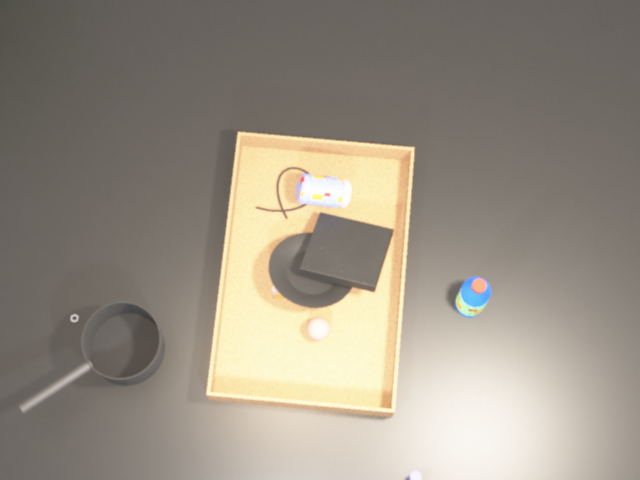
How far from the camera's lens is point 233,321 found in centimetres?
267.3

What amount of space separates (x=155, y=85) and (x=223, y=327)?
1.994 ft

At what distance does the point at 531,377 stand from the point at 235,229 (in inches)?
29.10

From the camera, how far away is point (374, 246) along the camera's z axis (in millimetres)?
2652

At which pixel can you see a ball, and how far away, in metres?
(318,328), 2.616 metres

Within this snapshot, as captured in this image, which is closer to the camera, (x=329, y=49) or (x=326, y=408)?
(x=326, y=408)

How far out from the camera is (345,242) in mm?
2657

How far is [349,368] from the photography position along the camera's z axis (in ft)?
8.679

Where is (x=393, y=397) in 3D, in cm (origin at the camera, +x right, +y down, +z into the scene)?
(15.6, 33.5, 255.6)

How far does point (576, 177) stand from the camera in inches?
109.34

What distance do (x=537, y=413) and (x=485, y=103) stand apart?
2.407 feet

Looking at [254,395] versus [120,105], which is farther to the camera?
[120,105]

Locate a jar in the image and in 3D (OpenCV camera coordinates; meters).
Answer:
(322,190), at (0.006, -0.110, 2.678)

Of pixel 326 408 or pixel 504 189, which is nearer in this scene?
pixel 326 408

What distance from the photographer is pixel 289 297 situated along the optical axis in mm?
2605

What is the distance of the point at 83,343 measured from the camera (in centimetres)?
257.1

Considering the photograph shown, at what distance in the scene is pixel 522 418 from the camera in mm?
2620

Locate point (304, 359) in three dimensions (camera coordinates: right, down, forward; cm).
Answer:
(-3.4, 26.3, 265.0)

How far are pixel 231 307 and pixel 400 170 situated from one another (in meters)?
0.502
